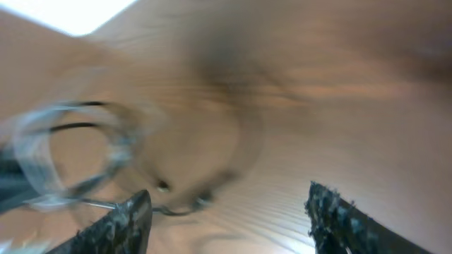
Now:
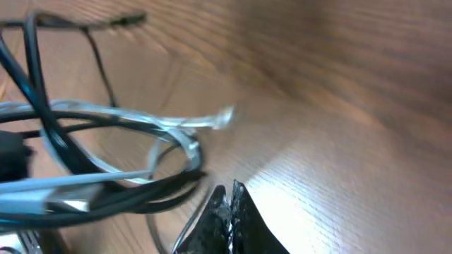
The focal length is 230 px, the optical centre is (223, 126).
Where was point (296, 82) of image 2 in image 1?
[212, 103]
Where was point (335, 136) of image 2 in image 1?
[232, 121]
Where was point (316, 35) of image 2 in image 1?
[215, 77]
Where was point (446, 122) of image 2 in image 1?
[267, 96]
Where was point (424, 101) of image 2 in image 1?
[258, 90]
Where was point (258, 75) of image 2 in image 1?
[196, 106]
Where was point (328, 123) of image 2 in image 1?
[228, 116]
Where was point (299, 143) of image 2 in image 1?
[219, 132]
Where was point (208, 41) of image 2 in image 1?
[173, 98]
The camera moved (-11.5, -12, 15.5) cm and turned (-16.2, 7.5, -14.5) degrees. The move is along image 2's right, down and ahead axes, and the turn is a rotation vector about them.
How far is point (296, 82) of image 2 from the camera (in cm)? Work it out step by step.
Match in image 1: (212, 103)
Lens distortion: small
With the camera's turn undone = (212, 103) rotated by (16.2, -7.5, 14.5) degrees = (195, 27)
Parallax in x = 195 - 296 = -101 px
Pixels from centre = 195 - 223 = -28 px
Depth = (focal length * move right - pixels from centre * move ahead) / parallax = (230 * (-11.5) - (-28) * 15.5) / (-101) = (-2645 - (-434)) / (-101) = -2211 / (-101) = 21.9 cm
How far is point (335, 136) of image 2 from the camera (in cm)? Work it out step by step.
Match in image 1: (232, 121)
Lens distortion: small
With the camera's turn undone = (232, 121) rotated by (16.2, -7.5, 14.5) degrees = (211, 53)
Parallax in x = 211 - 335 = -124 px
Pixels from centre = 211 - 223 = -12 px
Depth = (focal length * move right - pixels from centre * move ahead) / parallax = (230 * (-11.5) - (-12) * 15.5) / (-124) = (-2645 - (-186)) / (-124) = -2459 / (-124) = 19.8 cm
